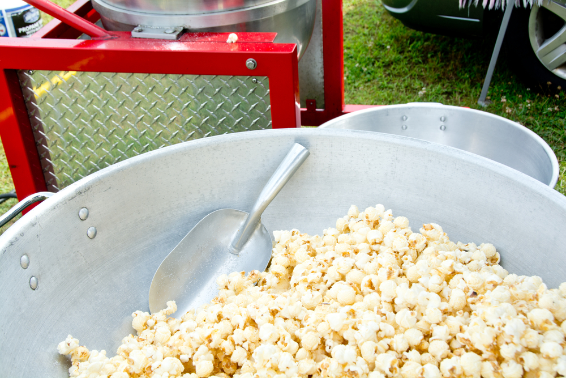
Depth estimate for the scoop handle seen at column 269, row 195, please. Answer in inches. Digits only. 35.5
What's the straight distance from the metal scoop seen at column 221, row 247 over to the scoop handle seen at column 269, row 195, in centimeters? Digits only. 10.5
